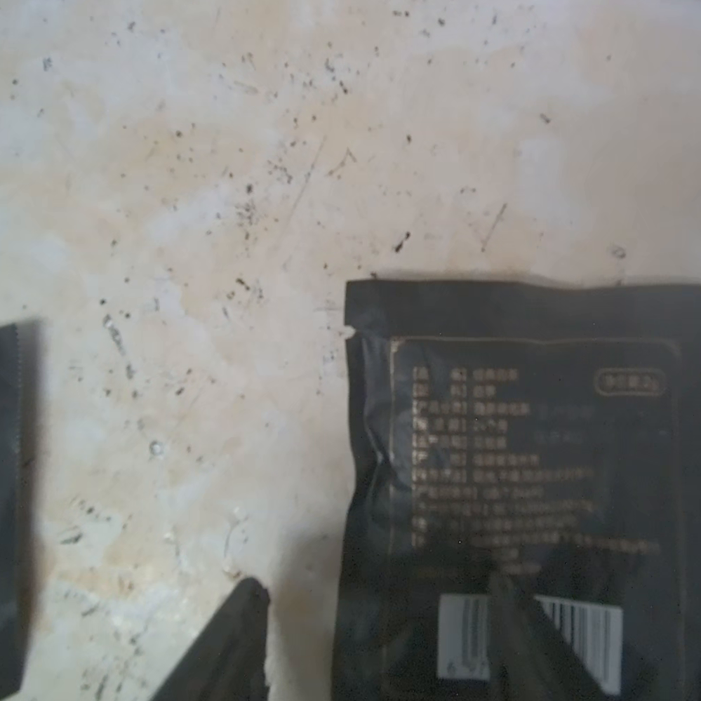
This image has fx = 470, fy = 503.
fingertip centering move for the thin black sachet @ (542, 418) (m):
0.03 to the right; 0.03 up
